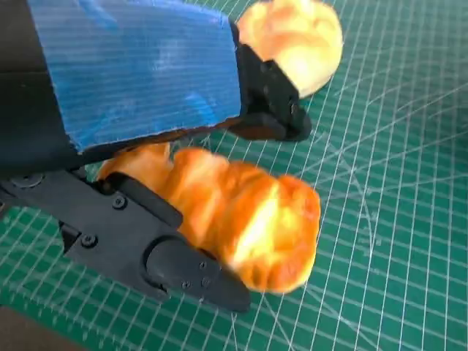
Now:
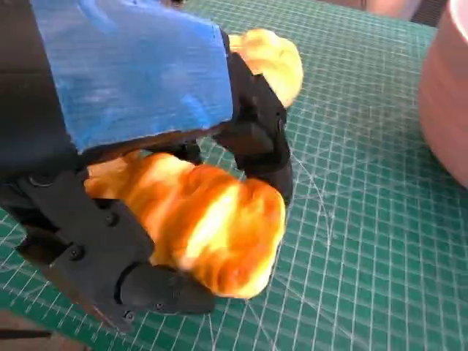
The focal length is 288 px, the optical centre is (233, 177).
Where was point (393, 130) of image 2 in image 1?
[455, 107]
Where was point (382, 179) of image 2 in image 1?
[439, 171]
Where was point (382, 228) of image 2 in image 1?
[437, 233]
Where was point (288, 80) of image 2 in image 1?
[323, 54]
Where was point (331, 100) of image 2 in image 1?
[377, 73]
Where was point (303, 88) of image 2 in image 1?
[342, 60]
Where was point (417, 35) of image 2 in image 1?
out of view
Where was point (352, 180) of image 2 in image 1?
[402, 174]
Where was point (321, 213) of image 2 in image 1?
[362, 215]
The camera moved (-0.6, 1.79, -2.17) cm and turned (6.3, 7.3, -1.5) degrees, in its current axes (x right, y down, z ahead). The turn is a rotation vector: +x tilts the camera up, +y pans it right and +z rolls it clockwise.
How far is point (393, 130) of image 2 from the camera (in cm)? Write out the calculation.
Match in image 1: (455, 107)
Lens distortion: small
Without the rotation = (455, 107) rotated by (-6.3, -7.3, 1.5) degrees = (399, 149)
Shift in y = 149 − 130 = 19 px
Pixels from centre = 149 − 177 = -28 px
Depth = (focal length × move down − pixels from centre × move ahead) / shift = (288 × 1.79 − (-28) × (-2.17)) / 19 = (515.52 − 60.76) / 19 = 454.76 / 19 = 23.9 cm
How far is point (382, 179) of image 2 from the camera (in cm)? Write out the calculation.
Match in image 1: (439, 171)
Lens distortion: small
Without the rotation = (439, 171) rotated by (-6.3, -7.3, 1.5) degrees = (388, 207)
Shift in y = 207 − 179 = 28 px
Pixels from centre = 207 − 177 = 30 px
Depth = (focal length × move down − pixels from centre × move ahead) / shift = (288 × 1.79 − 30 × (-2.17)) / 28 = (515.52 − (-65.1)) / 28 = 580.62 / 28 = 20.7 cm
